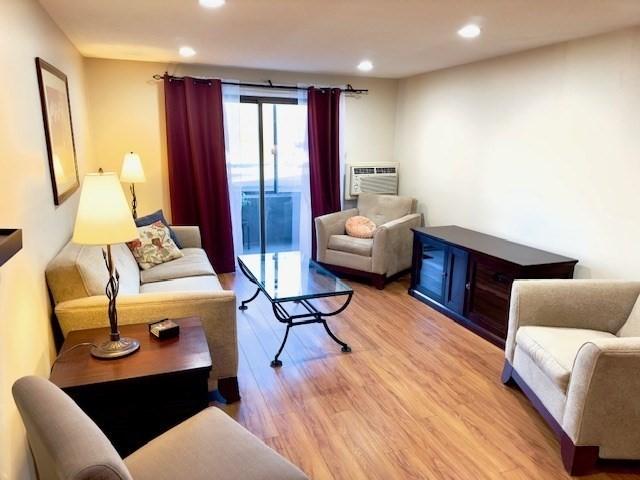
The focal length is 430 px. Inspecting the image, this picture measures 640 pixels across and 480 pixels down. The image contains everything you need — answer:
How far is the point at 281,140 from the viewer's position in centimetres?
504

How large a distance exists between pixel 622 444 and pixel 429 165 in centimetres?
338

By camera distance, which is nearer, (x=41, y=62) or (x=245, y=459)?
(x=245, y=459)

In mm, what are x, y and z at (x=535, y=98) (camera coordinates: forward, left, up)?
(3447, -1714, 1126)

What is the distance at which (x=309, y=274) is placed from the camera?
3424mm

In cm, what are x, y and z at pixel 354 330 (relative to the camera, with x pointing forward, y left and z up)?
(346, -28, -72)

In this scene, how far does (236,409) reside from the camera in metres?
2.42

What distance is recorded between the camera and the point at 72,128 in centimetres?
320

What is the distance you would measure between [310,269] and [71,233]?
1762 mm

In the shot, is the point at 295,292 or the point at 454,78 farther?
the point at 454,78

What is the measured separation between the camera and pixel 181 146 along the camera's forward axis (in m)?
4.52

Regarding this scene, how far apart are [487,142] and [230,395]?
3.09 metres

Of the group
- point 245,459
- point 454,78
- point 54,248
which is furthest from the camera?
point 454,78

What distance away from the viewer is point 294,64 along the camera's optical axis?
14.0 feet

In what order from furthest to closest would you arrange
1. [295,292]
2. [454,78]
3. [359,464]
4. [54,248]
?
[454,78] → [295,292] → [54,248] → [359,464]

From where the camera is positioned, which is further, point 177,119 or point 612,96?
point 177,119

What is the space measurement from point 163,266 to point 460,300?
244 centimetres

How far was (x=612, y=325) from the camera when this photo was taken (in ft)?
8.17

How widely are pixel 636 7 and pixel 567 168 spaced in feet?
3.77

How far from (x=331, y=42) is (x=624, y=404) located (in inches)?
114

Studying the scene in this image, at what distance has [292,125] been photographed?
198 inches

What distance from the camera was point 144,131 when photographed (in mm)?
4445

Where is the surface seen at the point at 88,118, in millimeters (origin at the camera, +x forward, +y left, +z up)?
(4133, 2208, 1159)
